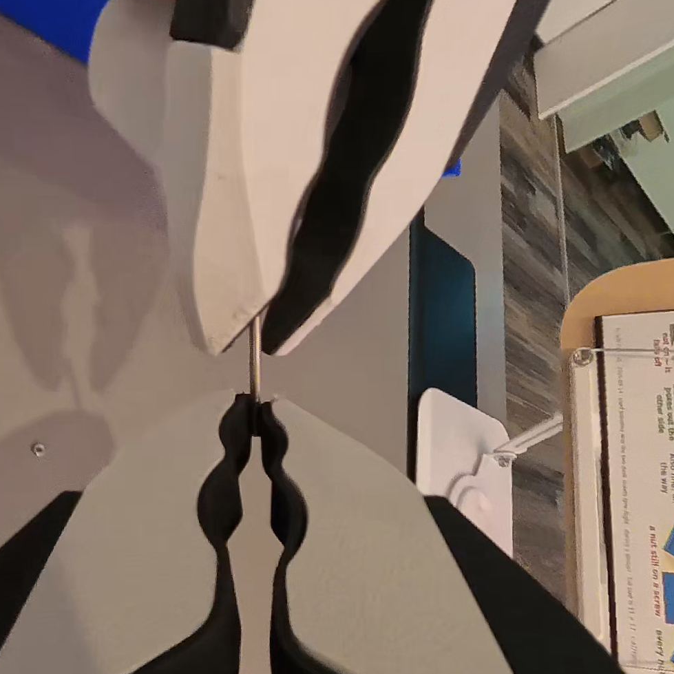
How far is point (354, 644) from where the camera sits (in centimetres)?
6.4

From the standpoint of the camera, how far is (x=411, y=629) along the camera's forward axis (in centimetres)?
6.7

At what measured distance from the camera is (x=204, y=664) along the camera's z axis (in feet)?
0.196

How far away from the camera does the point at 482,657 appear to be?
6.5 centimetres

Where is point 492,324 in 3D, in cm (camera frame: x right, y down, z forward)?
(16.3, -0.5, 65.0)

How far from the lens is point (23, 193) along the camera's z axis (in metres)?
0.283

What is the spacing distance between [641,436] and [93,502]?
38.4cm

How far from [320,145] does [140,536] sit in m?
0.074

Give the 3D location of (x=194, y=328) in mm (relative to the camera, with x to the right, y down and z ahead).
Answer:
(-30, -1, 115)

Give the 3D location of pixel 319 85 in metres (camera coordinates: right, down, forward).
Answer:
(-0.004, -0.039, 0.101)

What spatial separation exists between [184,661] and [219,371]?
0.294 m

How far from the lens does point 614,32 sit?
10.651 feet

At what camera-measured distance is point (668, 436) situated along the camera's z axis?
1.251ft

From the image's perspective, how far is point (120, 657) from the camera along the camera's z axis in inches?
2.26

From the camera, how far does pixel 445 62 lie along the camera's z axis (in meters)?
0.125
